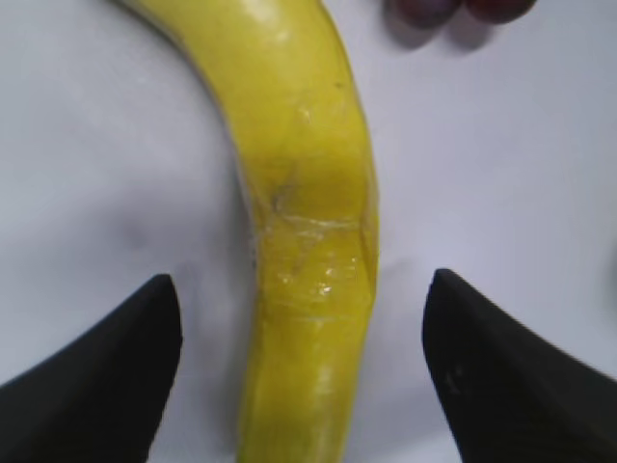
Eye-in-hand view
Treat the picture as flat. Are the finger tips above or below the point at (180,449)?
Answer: above
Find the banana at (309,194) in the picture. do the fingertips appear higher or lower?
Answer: lower
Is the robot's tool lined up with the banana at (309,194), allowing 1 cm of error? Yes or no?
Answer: no
